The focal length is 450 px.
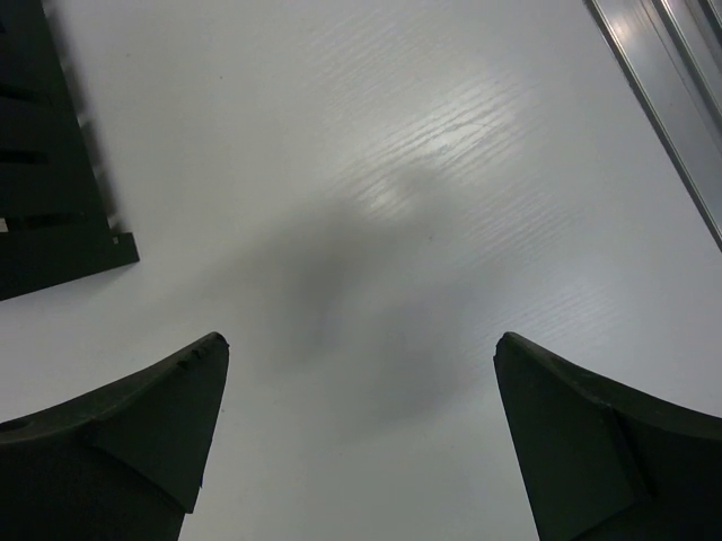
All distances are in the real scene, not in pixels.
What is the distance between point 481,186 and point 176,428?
20.0cm

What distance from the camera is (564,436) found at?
0.098 m

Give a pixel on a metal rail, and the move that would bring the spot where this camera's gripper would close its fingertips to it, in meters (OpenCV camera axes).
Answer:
(666, 103), offset (0.160, -0.114, 0.083)

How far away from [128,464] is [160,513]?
22 mm

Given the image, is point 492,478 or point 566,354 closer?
point 566,354

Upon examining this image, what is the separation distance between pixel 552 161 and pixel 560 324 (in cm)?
9.4

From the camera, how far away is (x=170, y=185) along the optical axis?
10.57 inches

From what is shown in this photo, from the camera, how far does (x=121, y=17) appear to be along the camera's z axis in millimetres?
251

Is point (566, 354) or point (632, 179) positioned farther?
point (566, 354)

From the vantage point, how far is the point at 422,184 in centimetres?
25.3

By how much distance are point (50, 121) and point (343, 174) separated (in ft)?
0.511

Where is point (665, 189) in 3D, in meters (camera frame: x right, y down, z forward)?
(0.163, -0.046, 0.239)

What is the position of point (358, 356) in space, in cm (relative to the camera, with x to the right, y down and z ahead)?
(-0.5, 5.2, 27.9)

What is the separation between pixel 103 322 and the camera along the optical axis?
293 millimetres

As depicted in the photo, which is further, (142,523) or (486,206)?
(486,206)

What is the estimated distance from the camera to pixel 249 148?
0.849 feet

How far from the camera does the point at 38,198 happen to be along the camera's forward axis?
0.700 feet

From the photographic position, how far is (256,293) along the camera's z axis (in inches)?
10.92
